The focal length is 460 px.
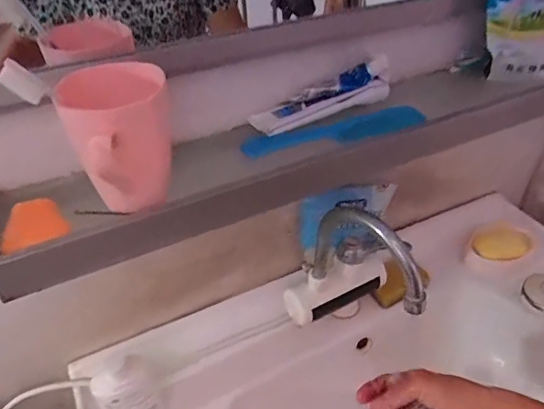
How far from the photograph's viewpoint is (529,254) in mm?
727

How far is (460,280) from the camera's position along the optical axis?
2.405 feet

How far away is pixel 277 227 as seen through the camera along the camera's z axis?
2.135 feet

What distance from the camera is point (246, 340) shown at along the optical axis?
0.671 meters

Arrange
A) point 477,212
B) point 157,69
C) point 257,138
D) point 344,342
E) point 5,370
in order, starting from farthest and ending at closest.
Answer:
1. point 477,212
2. point 344,342
3. point 5,370
4. point 257,138
5. point 157,69

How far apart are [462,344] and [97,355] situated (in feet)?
1.814

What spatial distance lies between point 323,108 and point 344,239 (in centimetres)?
19.2

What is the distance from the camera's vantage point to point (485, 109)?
0.529 m

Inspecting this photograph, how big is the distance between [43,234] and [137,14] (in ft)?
2.045

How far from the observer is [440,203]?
82.7cm

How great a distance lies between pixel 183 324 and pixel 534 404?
1.482 feet

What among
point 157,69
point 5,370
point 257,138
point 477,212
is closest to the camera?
point 157,69

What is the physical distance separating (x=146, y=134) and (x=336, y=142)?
0.687 feet

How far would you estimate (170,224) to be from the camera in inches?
16.57

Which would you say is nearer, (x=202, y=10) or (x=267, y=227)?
(x=267, y=227)

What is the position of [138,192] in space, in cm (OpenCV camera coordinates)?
(-11.6, -1.1, 39.5)

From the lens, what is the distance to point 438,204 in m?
0.831

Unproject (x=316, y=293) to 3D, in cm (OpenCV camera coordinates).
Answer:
(6.1, 12.2, 62.9)

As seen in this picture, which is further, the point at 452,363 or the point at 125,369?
the point at 452,363

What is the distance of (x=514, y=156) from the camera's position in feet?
2.398

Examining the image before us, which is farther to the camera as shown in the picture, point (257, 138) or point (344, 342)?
point (344, 342)

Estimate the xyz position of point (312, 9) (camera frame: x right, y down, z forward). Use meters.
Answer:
(0.135, -0.649, 1.520)

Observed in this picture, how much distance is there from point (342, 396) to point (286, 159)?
0.404 metres
